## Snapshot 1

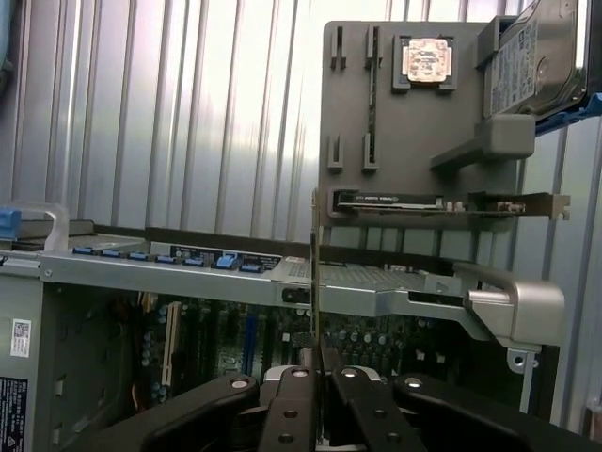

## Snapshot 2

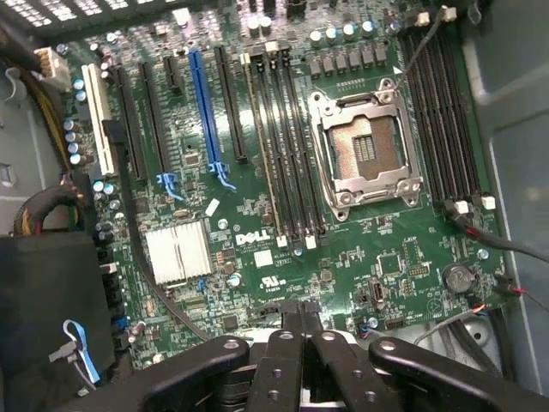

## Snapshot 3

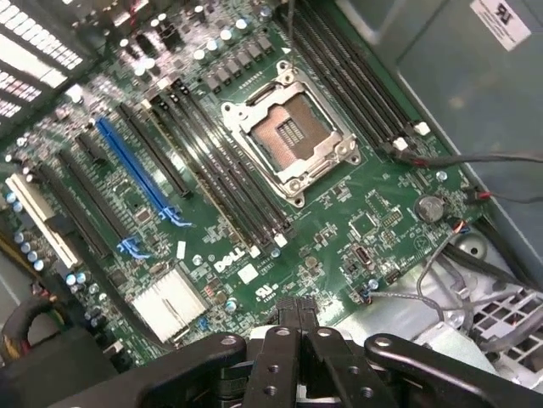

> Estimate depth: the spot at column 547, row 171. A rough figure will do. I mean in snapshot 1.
around 39cm
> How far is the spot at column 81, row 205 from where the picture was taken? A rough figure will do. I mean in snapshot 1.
around 41cm
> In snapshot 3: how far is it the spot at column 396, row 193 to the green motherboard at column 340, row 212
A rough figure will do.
around 5cm
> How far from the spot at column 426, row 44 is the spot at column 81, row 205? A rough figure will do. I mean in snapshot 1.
around 41cm
